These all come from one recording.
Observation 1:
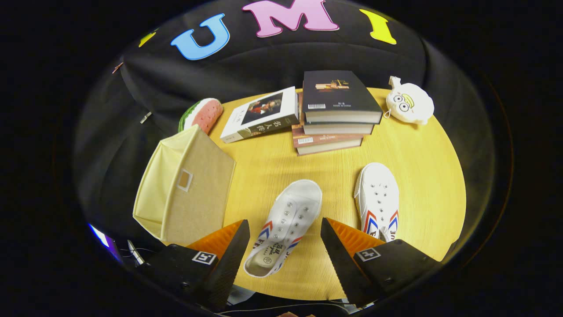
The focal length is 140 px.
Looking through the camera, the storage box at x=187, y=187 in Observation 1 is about 22.9 cm away.
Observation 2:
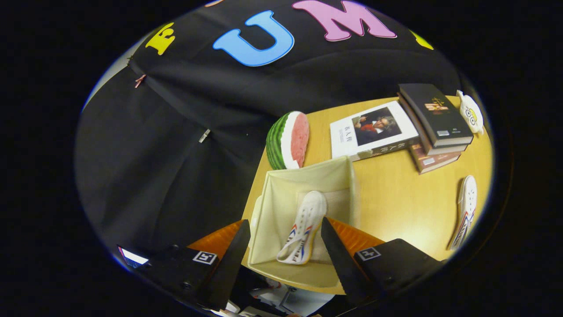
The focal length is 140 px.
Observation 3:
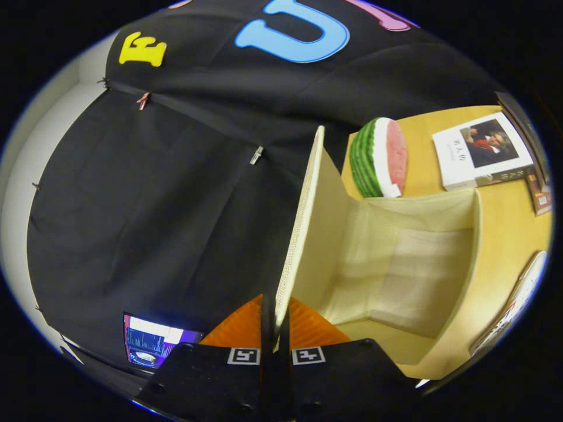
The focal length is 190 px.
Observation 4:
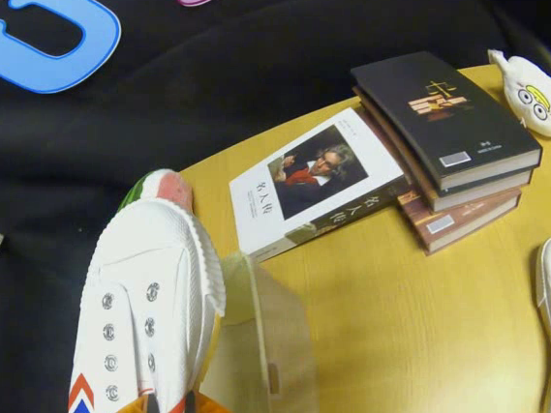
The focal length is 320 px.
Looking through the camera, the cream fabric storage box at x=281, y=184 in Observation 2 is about 37.6 cm away.
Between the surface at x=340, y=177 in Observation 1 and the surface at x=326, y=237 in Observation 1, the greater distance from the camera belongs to the surface at x=340, y=177 in Observation 1.
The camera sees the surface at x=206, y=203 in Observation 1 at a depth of 27.5 cm.
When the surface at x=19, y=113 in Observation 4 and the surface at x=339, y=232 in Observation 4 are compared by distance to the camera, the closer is the surface at x=339, y=232 in Observation 4.
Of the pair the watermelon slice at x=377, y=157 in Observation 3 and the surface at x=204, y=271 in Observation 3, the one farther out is the surface at x=204, y=271 in Observation 3.
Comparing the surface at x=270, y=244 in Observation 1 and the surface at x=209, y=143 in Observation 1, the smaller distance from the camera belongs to the surface at x=270, y=244 in Observation 1.
